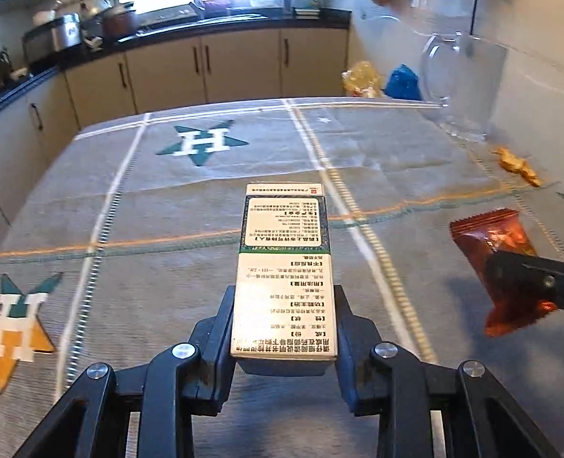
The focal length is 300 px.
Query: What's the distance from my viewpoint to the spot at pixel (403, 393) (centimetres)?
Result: By my estimate, the spot at pixel (403, 393) is 6.1 cm from the camera.
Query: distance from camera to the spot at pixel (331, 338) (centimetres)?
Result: The camera's distance to the spot at pixel (331, 338) comes out to 8.9 cm.
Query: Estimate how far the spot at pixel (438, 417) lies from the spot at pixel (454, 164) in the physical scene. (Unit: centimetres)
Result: The Euclidean distance from the spot at pixel (454, 164) to the spot at pixel (438, 417) measures 27.8 cm.
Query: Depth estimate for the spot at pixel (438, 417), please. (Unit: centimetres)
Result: The spot at pixel (438, 417) has a depth from the camera of 10.9 cm.
